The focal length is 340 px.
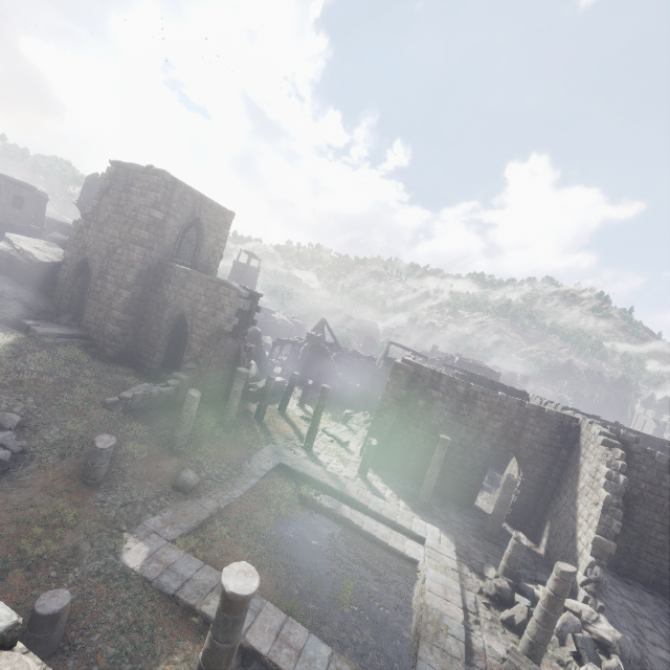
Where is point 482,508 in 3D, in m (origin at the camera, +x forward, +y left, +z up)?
(19.59, -8.60, -10.13)

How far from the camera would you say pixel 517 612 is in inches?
455

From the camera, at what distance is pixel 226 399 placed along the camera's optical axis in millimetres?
20781

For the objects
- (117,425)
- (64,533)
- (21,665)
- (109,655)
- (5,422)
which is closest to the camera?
(21,665)

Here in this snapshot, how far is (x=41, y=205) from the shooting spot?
2844 centimetres

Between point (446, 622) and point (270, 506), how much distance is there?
7.21 m

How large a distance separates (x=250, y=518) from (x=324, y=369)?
67.1 feet

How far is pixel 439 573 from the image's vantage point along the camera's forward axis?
40.6ft

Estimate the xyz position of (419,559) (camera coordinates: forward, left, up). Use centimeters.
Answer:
(1379, -347, -924)

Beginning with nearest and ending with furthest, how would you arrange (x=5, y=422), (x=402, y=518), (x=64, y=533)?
(x=64, y=533), (x=5, y=422), (x=402, y=518)

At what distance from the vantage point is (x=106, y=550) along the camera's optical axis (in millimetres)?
9000

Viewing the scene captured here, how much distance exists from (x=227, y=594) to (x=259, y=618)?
4875 millimetres

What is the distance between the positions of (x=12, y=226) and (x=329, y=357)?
88.6 ft

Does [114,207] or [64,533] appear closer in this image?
[64,533]

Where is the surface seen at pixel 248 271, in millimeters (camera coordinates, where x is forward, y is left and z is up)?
(59469, 15332, 11243)

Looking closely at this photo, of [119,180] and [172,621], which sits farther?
[119,180]

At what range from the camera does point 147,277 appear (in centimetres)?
1866

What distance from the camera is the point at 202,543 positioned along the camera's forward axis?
10.5 meters

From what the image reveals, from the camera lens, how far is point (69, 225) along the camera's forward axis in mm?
45812

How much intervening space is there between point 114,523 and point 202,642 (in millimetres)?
4288

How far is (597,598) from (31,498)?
1953cm

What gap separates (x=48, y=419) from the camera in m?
11.9
